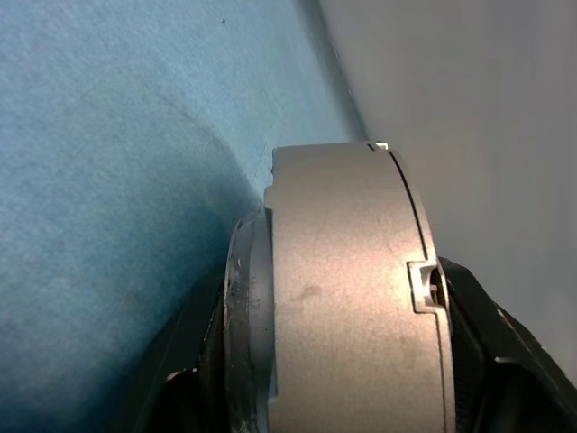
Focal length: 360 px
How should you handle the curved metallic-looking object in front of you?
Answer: Hold it gently but firmly by its sides, so that its smooth outer face doesn't get scratched.
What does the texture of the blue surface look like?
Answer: Mottled and slightly speckled
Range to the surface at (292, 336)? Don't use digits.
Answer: Sixty-one millimetres.
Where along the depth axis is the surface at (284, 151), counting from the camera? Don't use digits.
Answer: Eighty-nine millimetres.
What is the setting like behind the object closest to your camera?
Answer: There is a mottled blue surface on the left and a plain grey area on the upper right.
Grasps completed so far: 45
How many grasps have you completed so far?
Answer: I have completed 45 grasps so far.
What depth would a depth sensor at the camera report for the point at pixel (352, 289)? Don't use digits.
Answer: Sixty-four millimetres.
